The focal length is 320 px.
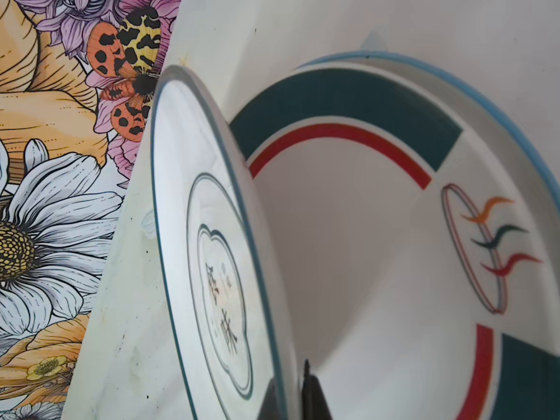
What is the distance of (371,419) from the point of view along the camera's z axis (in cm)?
13.0

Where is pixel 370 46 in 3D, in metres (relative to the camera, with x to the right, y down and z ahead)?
(0.051, -0.085, 0.178)

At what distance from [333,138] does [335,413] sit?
11.4 centimetres

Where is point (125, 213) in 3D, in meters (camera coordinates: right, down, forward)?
(-0.213, 0.005, 0.457)

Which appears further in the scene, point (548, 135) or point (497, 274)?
point (548, 135)

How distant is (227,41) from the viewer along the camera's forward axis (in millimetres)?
286

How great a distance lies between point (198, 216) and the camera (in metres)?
0.172

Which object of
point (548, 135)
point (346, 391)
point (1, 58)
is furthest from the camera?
point (1, 58)

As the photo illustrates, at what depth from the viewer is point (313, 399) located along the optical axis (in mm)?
81

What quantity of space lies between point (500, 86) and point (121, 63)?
390mm

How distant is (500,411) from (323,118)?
113 mm

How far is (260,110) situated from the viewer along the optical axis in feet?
0.549

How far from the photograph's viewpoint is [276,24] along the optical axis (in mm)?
238

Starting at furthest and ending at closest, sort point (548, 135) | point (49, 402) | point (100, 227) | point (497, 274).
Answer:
point (49, 402) > point (100, 227) > point (548, 135) > point (497, 274)

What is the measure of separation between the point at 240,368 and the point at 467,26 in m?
0.197

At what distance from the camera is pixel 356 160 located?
0.427ft

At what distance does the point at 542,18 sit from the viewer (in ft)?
0.396

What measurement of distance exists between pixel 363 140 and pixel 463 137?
0.038m

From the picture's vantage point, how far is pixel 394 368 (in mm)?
124

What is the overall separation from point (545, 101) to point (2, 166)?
1.619 feet

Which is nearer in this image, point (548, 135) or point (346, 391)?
point (548, 135)

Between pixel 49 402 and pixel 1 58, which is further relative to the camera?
pixel 49 402

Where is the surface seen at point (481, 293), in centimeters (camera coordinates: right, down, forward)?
(6.3, 2.5, 9.8)
